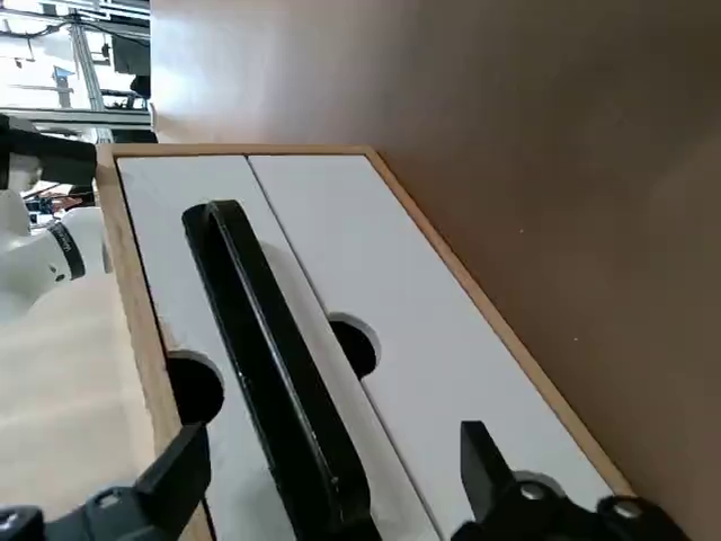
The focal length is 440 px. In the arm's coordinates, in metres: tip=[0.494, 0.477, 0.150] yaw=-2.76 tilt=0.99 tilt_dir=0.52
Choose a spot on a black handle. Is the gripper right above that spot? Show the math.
Black handle: at (317, 467)
Going straight down, the gripper lands at: (580, 335)
Error right in the image ≈ -0.004 m
Error up in the image ≈ -0.017 m
Image right, in the arm's axes = (cos(yaw), sin(yaw)) = (cos(-2.76), sin(-2.76)) = (-0.928, -0.372)
Image up, in the arm's axes = (-sin(yaw), cos(yaw)) = (0.372, -0.928)
Move = error right · image right + error up · image up = -0.004 · (-0.928, -0.372) + (-0.017) · (0.372, -0.928) = (-0.003, 0.017) m
Target = tip + move = (0.494, 0.477) + (-0.003, 0.017) = (0.491, 0.494) m
Distance to move = √((-0.003)² + 0.017²) = 0.017 m
Lined up (within 0.02 m)? 0.017 < 0.02, so yes
